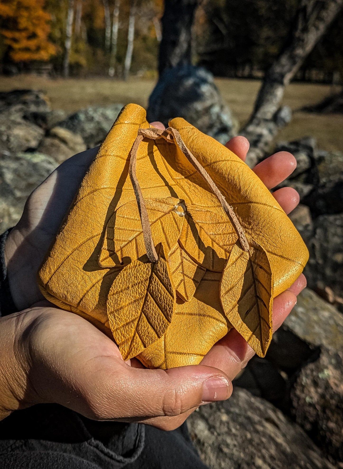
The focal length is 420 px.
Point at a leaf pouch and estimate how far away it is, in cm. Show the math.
Position in the image: (171, 245)
Endpoints: (83, 183), (270, 316)
Size in pixels = √((270 - 83)² + (316 - 183)²) = 229 px
True size ≈ 12.0 cm
Distance = focal length · true size / size in pixels = 420 · 12.0 / 229 = 22.0 cm
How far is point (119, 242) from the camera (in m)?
0.215
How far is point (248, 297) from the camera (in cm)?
21.1
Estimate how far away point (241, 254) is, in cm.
21.6
